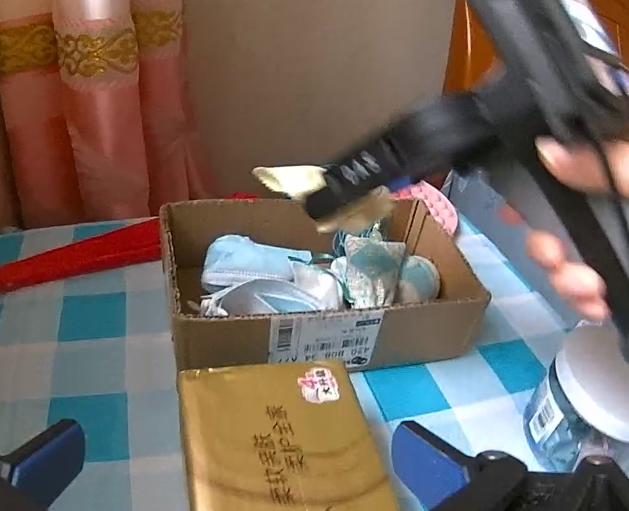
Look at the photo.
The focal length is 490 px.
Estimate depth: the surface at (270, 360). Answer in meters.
approximately 0.309 m
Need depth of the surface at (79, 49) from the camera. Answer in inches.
approximately 16.8 in
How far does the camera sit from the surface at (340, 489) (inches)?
approximately 7.8 in
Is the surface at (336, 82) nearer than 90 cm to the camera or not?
no
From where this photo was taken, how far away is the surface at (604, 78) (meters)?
approximately 0.157 m
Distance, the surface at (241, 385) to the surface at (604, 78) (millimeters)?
approximately 224 mm
